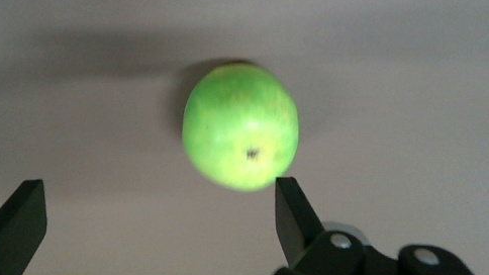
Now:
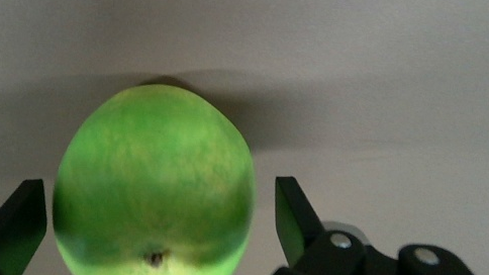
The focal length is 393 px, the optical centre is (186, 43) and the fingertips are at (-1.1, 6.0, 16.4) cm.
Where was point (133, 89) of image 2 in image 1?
[226, 66]
